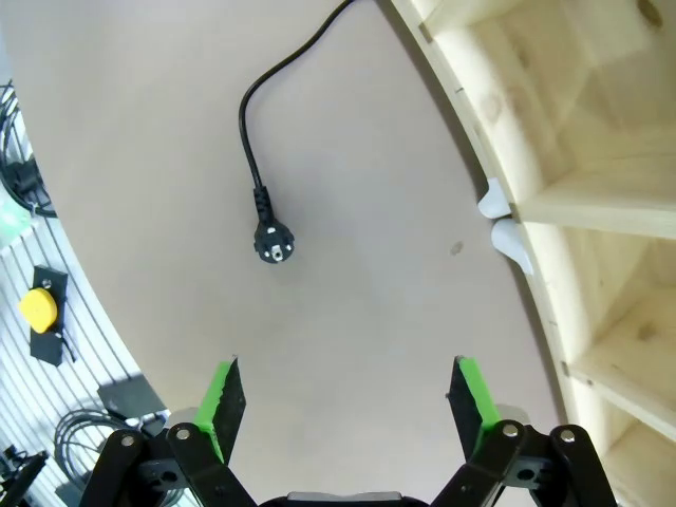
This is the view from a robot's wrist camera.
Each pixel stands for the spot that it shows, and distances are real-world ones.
The Euclidean distance from point 459,390 to point 193,271 measures 11.7 in.
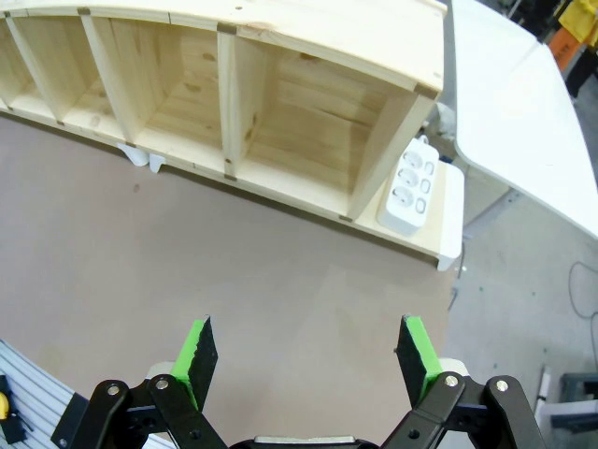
The Euclidean distance from point 462,60 to point 107,30 measures 40.3 in.
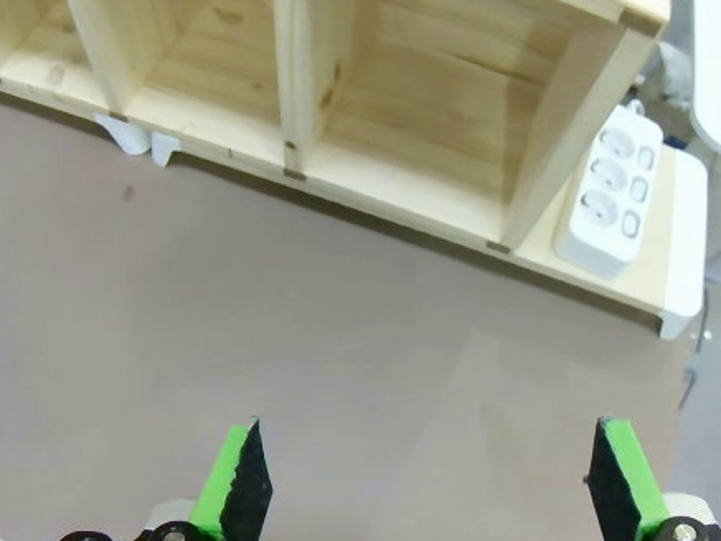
The Euclidean distance from point 378,345 to point 636,347 measures 10.1 in.
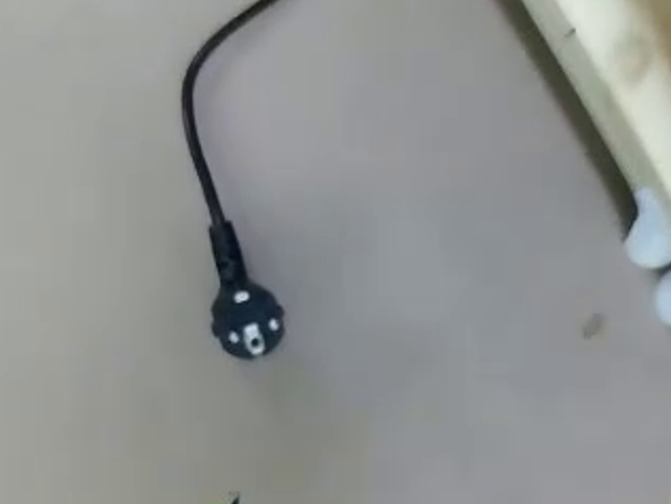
The Euclidean distance from point 578,28 to point 523,187 measures 3.8 in.
